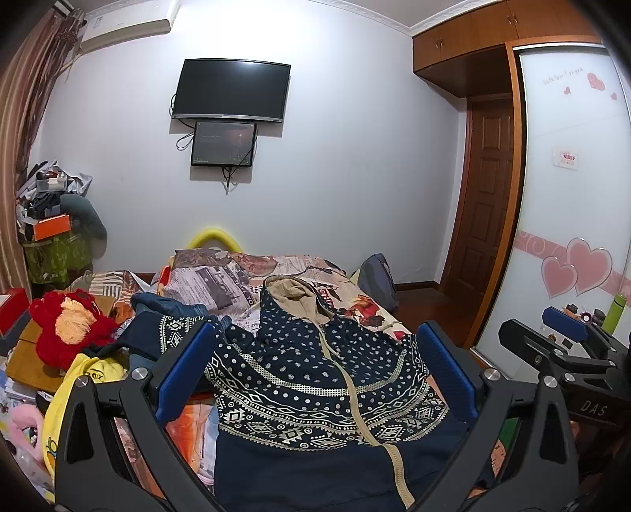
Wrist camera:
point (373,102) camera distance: 155 cm.
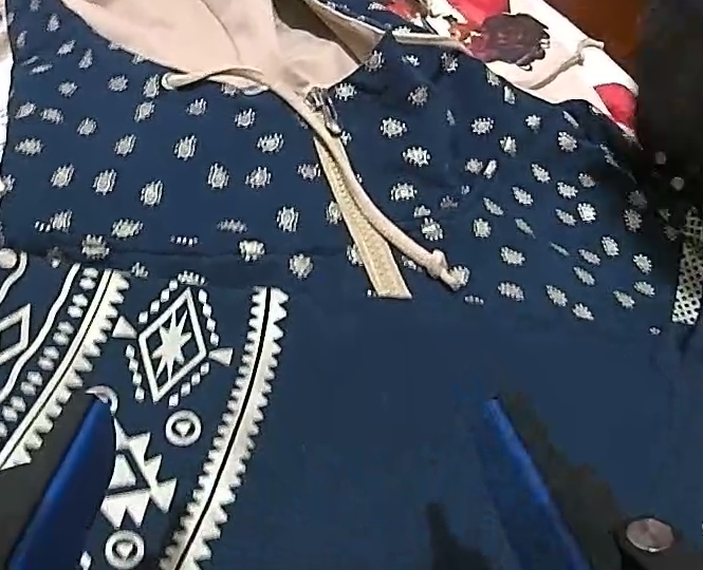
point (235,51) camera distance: 32 cm.
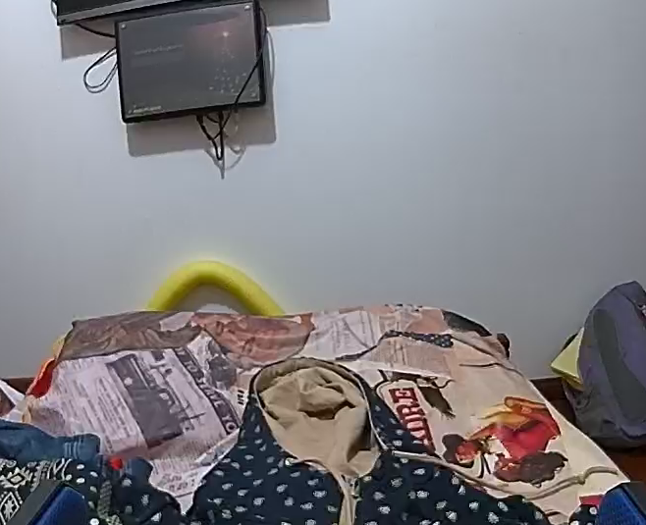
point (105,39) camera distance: 155 cm.
